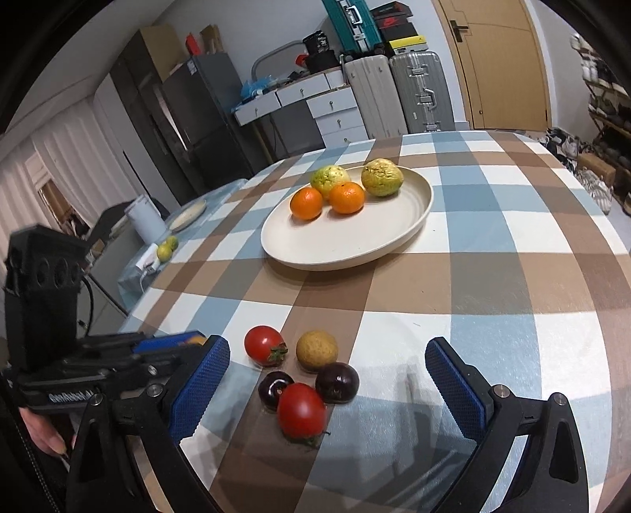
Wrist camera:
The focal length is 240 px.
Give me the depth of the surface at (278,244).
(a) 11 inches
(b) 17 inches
a
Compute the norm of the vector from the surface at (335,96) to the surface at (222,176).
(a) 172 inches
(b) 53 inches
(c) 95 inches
b
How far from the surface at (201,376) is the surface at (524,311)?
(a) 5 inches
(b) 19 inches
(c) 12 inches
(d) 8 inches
d
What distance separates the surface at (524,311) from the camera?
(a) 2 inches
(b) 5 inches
b
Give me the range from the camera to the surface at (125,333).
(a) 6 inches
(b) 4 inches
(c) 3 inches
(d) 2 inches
a
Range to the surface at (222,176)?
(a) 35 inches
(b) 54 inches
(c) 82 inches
c
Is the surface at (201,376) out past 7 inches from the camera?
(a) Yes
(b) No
b
